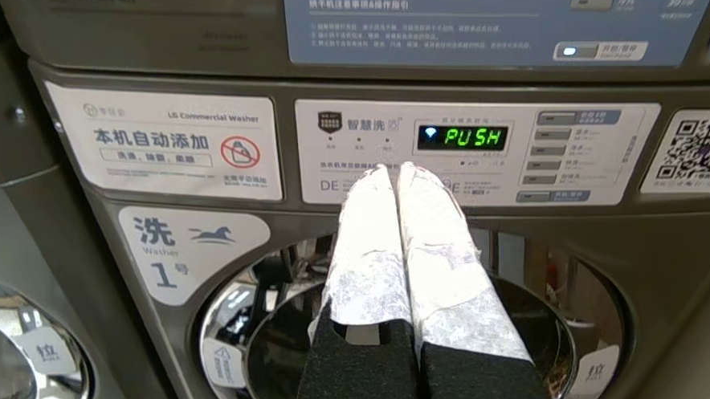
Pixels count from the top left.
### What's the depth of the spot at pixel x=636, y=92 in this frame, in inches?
15 in

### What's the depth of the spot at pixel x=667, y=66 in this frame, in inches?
14 in

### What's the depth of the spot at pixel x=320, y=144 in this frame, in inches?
16 in

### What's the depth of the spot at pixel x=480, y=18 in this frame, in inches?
13 in

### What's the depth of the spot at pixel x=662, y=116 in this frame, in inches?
16 in

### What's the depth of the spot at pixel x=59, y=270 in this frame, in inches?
23 in

